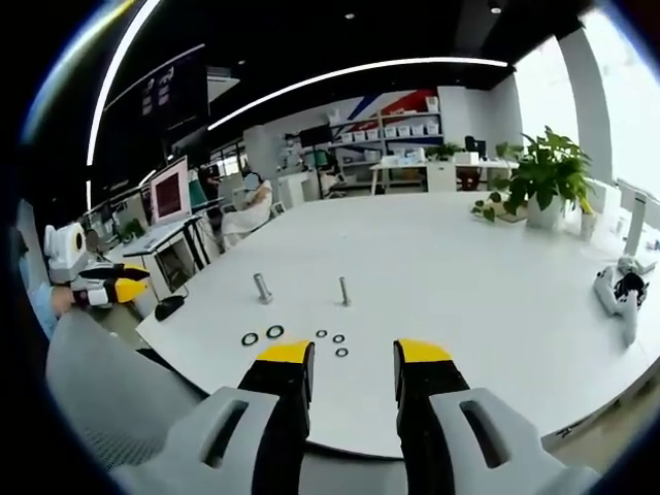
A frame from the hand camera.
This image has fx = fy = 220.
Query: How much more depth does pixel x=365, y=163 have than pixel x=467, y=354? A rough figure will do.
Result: 498 centimetres
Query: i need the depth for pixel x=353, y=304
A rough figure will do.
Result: 41 centimetres
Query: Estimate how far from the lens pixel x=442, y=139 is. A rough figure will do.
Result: 440 centimetres
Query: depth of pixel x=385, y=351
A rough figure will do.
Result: 30 centimetres
